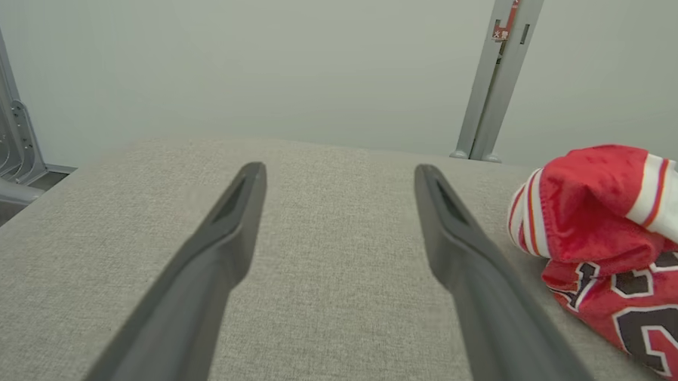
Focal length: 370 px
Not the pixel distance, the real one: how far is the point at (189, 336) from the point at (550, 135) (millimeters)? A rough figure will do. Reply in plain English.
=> The segment joining the point at (189, 336) and the point at (550, 135) has a length of 835 mm.
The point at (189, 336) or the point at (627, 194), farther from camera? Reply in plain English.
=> Between the point at (189, 336) and the point at (627, 194), the more distant from the lens is the point at (627, 194).
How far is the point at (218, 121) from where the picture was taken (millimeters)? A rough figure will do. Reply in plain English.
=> The point at (218, 121) sits 786 mm from the camera.
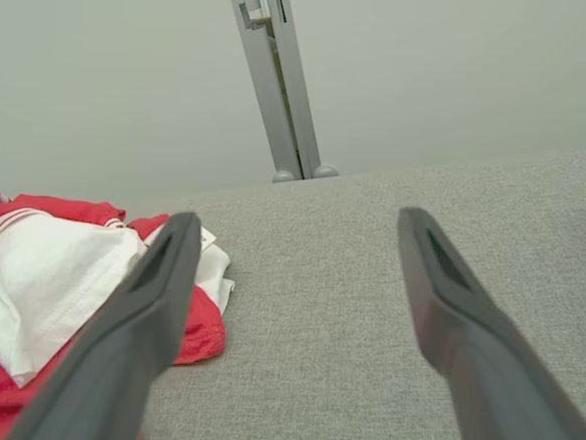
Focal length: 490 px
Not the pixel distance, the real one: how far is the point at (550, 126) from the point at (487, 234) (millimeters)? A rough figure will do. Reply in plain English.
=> The segment joining the point at (550, 126) and the point at (487, 234) has a length of 452 mm.
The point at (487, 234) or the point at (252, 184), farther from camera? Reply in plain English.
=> Between the point at (487, 234) and the point at (252, 184), the more distant from the lens is the point at (252, 184).
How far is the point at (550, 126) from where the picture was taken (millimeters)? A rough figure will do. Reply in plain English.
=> The point at (550, 126) sits 704 mm from the camera.
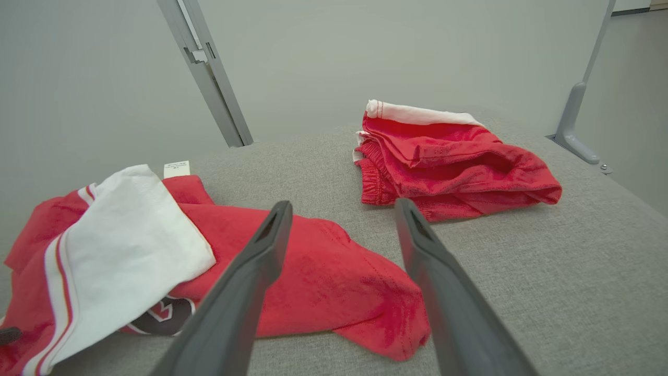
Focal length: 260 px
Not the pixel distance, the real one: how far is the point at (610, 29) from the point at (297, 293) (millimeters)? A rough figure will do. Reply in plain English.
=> The segment joining the point at (610, 29) and the point at (297, 293) has a length of 1009 mm.
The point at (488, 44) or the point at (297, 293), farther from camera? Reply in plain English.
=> Between the point at (488, 44) and the point at (297, 293), the more distant from the lens is the point at (488, 44).
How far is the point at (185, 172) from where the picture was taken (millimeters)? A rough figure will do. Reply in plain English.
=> The point at (185, 172) sits 294 mm from the camera.
